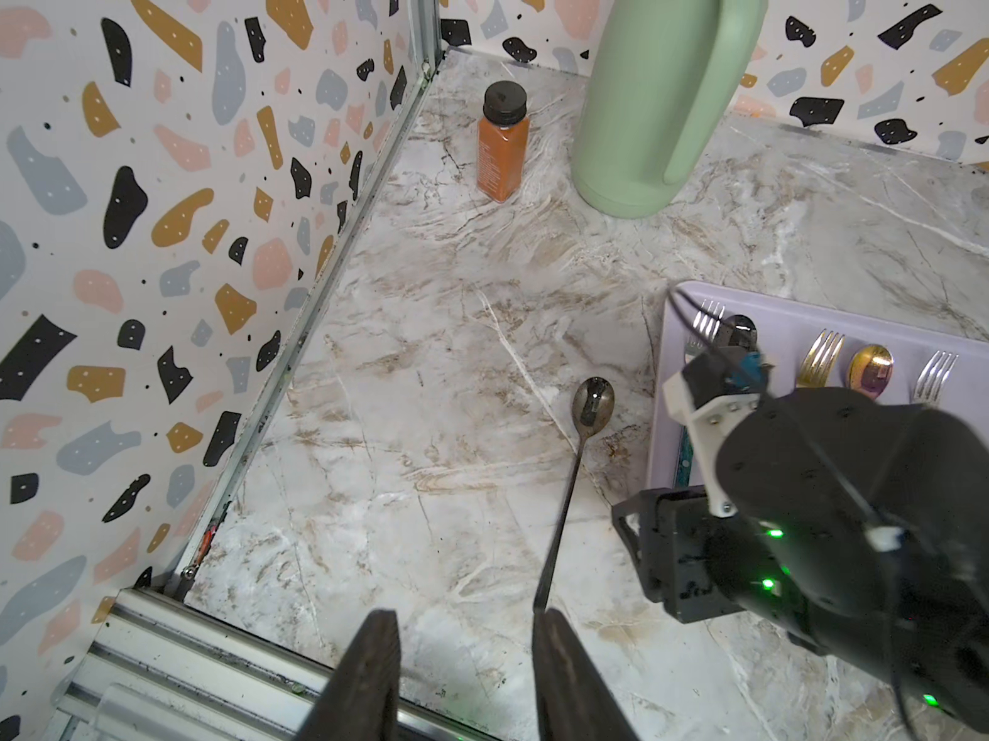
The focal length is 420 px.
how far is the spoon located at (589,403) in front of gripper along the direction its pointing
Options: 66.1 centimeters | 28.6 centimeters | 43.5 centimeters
28.6 centimeters
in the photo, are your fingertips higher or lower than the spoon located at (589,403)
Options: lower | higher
lower
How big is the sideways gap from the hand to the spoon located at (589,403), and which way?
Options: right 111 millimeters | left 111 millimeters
right 111 millimeters
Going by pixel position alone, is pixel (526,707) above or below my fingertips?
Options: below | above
below
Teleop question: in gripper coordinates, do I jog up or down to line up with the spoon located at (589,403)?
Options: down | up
down
